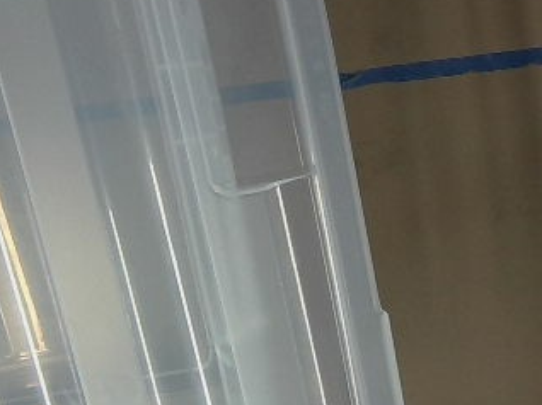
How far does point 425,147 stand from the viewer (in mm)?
467

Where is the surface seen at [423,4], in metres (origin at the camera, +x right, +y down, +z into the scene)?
(0.088, -0.114, 0.457)

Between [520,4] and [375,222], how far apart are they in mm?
151

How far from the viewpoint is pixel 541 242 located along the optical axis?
1.541 feet

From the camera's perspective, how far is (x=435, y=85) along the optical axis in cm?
46.3

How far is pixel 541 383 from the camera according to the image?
48.1 cm

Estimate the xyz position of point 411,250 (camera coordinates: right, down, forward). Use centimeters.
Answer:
(8.6, 3.0, 47.6)

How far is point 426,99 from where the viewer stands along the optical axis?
464 mm

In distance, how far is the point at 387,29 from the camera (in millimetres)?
461

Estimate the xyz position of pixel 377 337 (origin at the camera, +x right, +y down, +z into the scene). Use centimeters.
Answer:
(4.0, 5.1, 29.2)

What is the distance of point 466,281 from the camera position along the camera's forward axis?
47.6 centimetres

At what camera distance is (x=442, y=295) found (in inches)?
18.82

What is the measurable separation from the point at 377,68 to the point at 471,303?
0.505ft

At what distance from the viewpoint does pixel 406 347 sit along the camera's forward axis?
48.4 cm

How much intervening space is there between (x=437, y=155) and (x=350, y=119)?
0.056 metres
